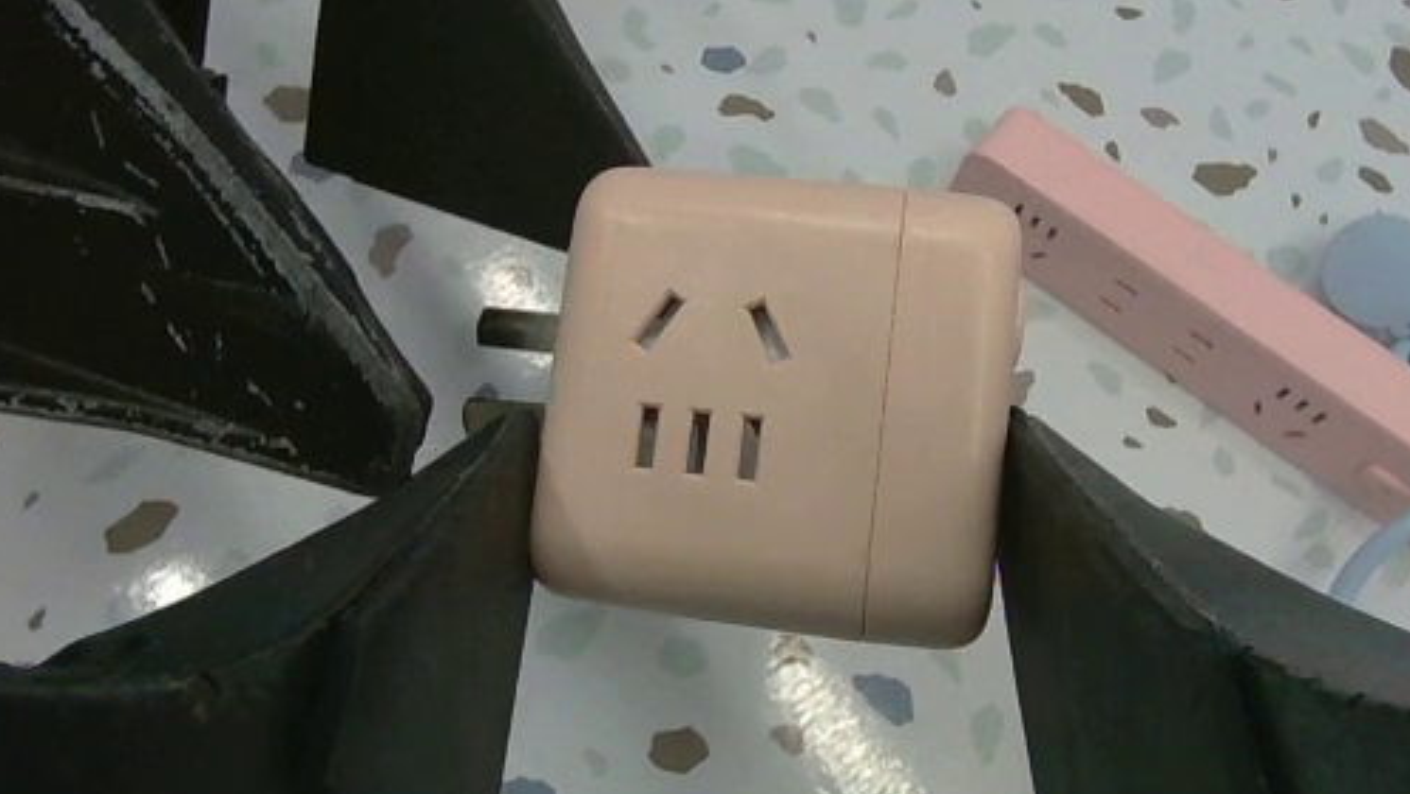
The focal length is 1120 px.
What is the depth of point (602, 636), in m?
0.32
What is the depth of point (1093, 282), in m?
0.36
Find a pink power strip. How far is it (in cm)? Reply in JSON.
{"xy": [1209, 307], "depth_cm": 33.4}
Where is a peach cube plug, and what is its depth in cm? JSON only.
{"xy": [781, 398], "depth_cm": 13.3}
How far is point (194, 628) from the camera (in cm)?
7.9
